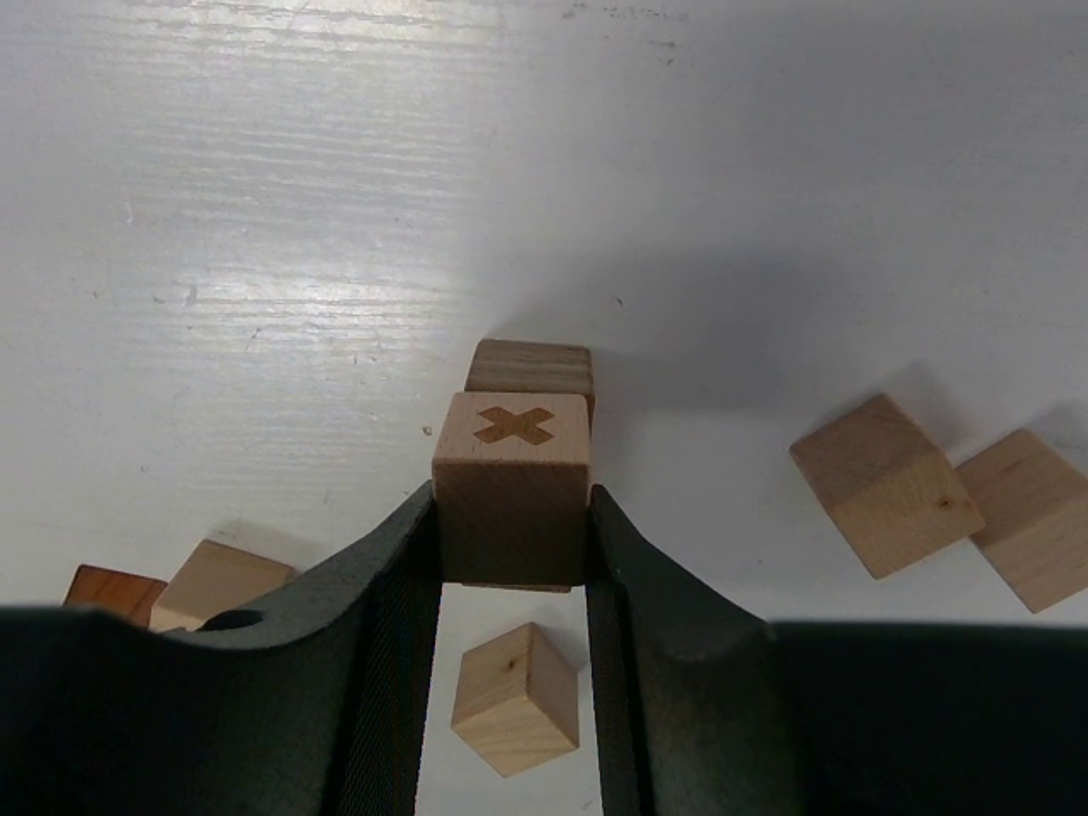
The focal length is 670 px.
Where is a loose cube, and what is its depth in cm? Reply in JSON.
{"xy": [514, 697], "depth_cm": 19.7}
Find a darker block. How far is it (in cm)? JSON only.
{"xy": [531, 364], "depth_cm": 16.5}
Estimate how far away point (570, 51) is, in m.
0.144
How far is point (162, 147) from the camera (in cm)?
15.6
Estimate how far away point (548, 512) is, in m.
0.129
